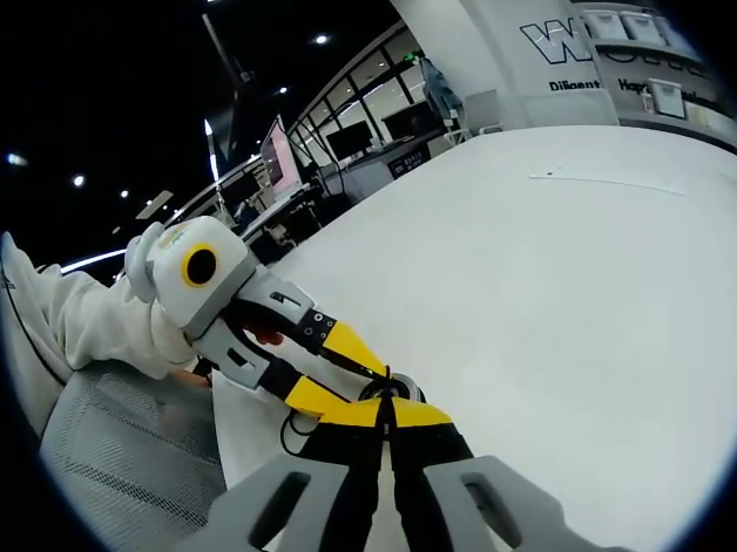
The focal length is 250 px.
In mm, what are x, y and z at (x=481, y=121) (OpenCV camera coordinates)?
(986, -1391, 1729)

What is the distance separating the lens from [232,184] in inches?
126.58

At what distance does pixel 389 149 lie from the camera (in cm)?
211.6

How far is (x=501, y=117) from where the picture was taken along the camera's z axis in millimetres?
1581

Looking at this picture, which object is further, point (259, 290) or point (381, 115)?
point (381, 115)

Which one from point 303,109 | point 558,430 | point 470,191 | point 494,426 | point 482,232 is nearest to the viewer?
point 558,430

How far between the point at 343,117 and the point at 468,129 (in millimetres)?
3105

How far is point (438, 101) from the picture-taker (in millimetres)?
1825

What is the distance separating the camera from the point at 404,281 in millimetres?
262

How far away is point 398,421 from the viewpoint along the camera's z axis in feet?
0.262

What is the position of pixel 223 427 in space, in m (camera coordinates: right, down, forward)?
(-0.160, 0.162, 0.199)

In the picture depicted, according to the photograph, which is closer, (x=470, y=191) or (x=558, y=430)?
(x=558, y=430)

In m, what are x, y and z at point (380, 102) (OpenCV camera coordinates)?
(0.167, -2.833, 3.329)

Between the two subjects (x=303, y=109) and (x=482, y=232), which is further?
(x=303, y=109)

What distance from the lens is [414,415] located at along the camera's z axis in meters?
0.083

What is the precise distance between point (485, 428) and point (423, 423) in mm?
61

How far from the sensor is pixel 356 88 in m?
3.376

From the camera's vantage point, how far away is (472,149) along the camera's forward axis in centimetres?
67.5

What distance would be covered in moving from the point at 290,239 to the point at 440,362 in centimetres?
397.0

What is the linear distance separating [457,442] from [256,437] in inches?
7.54

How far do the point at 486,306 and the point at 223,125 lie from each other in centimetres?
89.1

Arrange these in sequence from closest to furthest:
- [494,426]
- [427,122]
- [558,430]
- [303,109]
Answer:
[558,430]
[494,426]
[427,122]
[303,109]

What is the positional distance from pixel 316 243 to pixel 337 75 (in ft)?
13.892
